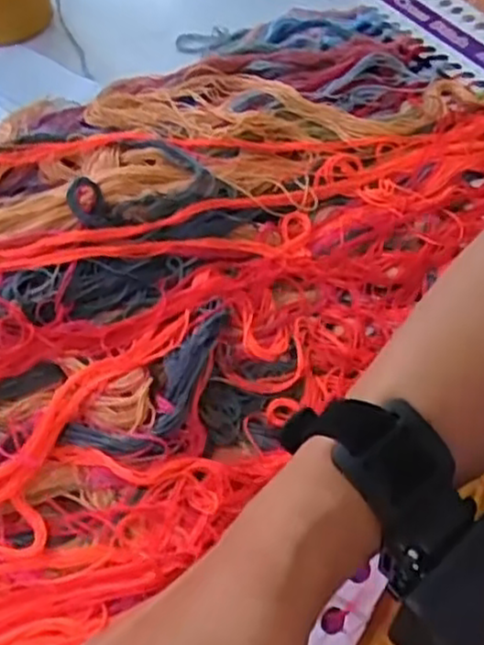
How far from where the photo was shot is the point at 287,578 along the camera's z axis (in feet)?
0.787

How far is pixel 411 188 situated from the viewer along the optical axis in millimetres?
444

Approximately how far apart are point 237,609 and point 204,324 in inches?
6.63

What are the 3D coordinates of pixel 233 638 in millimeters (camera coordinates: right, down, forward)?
(-3, 98, 232)

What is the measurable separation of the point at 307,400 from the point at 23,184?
0.230 m

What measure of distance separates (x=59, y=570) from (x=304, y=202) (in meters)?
0.244

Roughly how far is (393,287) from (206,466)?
0.498ft

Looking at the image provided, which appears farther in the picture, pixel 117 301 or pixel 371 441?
pixel 117 301

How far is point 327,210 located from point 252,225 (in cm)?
5.2

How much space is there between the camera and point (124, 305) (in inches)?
15.55

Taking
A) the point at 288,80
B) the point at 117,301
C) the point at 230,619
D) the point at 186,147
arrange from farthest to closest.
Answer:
the point at 288,80 → the point at 186,147 → the point at 117,301 → the point at 230,619

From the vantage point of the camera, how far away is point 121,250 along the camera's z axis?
15.88 inches

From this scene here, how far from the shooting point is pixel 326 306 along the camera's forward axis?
1.307ft

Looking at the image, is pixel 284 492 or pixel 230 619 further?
pixel 284 492

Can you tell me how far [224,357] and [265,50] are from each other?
0.266m

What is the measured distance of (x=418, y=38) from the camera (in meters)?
0.544

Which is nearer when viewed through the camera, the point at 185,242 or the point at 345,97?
the point at 185,242

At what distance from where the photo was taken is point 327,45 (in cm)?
54.1

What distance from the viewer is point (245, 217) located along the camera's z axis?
1.379 feet

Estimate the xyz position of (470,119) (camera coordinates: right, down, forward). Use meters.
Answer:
(0.155, -0.137, 0.471)

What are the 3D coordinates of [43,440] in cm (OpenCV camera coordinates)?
(-9.4, 5.6, 34.4)

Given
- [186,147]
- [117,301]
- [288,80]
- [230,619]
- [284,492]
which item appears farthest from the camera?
[288,80]

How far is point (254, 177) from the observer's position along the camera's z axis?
44.1cm
